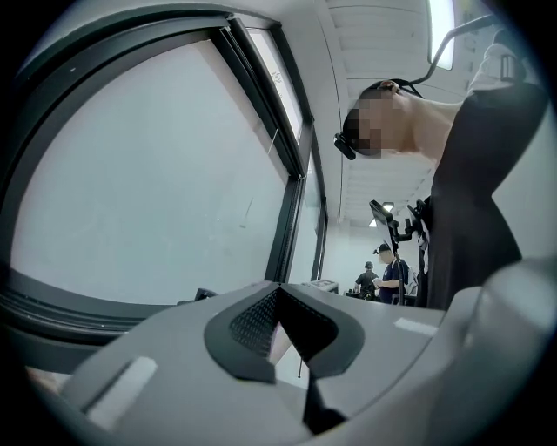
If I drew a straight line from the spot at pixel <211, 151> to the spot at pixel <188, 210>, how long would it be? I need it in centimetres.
18.7 cm
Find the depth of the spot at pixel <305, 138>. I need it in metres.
1.115 m
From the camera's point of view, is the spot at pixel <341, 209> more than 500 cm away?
no
